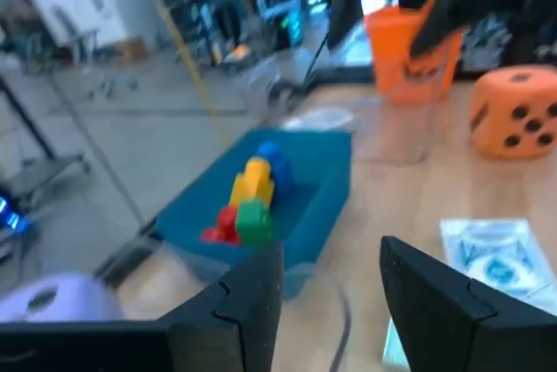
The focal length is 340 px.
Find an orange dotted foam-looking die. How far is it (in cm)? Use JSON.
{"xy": [524, 94], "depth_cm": 33.2}
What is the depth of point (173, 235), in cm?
27.3
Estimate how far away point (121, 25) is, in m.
4.774
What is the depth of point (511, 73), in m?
0.365
